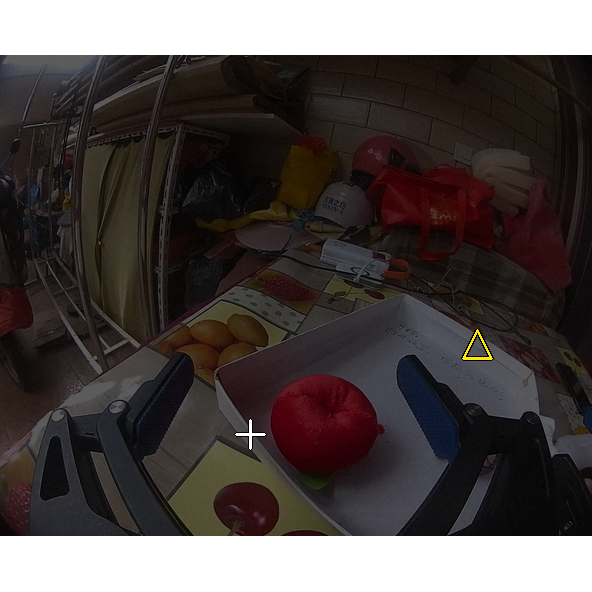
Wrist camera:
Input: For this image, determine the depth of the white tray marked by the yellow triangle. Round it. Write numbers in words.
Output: Ten inches
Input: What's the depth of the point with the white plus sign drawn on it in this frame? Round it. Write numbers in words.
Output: Five inches
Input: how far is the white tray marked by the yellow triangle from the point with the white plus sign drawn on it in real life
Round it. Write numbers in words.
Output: Twelve inches
